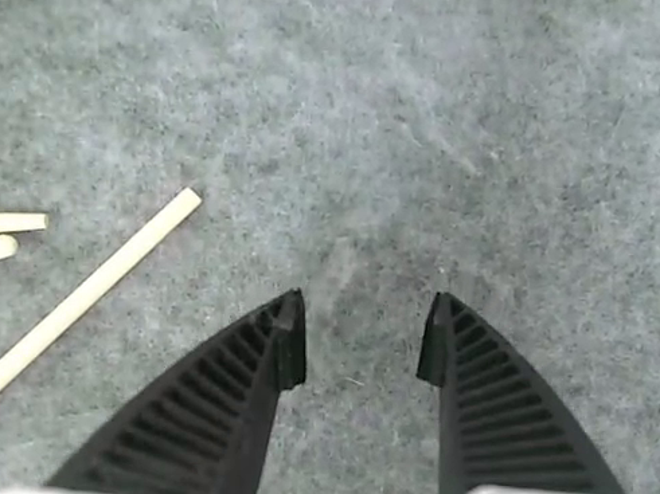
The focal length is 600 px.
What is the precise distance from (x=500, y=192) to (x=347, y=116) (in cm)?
4.8

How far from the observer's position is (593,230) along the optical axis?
0.171 m

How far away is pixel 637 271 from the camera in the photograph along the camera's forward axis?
0.172 m

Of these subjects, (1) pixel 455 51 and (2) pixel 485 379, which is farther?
(1) pixel 455 51

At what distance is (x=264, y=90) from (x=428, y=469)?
0.365ft

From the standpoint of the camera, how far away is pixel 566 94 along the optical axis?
0.174m

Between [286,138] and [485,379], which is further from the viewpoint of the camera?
[286,138]

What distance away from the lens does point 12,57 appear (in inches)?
6.35

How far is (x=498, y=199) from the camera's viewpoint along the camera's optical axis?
17.0 cm

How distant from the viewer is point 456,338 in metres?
0.118

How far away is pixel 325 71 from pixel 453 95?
3.7 centimetres

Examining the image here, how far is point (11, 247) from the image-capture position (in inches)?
6.12

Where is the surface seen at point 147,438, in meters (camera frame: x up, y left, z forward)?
(-0.027, 0.026, 0.090)

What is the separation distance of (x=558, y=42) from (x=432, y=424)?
116 millimetres

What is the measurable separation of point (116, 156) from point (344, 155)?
0.061m

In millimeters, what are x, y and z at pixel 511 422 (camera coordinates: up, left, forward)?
(-27, -28, 95)

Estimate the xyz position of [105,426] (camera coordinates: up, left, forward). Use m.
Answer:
(-0.026, 0.033, 0.091)

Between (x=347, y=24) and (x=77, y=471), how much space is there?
0.133 meters

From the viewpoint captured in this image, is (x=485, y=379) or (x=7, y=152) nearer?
(x=485, y=379)

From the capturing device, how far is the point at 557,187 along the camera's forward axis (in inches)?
6.75

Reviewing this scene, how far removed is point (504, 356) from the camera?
0.364 ft
